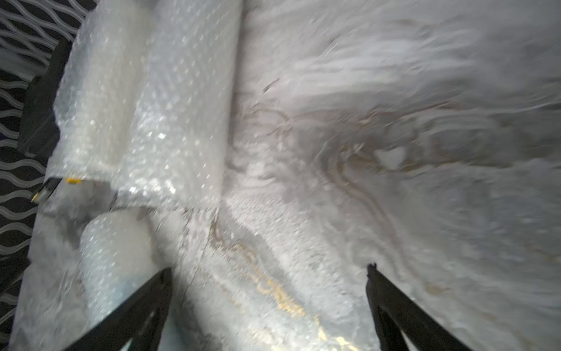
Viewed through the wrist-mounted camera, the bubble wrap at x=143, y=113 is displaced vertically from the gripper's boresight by five centimetres up.
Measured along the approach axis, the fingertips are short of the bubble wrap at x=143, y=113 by twelve centimetres.
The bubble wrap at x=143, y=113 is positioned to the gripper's left.
